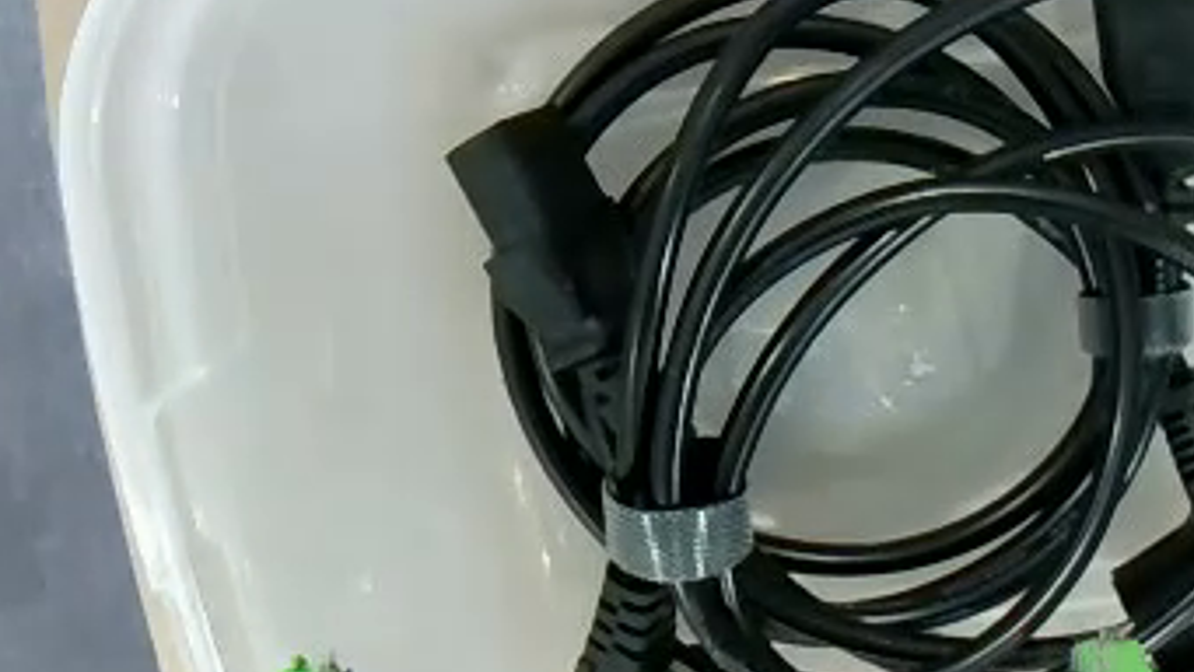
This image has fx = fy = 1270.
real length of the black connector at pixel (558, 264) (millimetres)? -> Looks like 41 mm.
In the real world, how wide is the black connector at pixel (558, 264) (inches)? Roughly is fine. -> About 1 in, judging by the image.
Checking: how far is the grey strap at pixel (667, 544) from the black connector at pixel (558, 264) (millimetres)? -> Estimated: 48 mm.
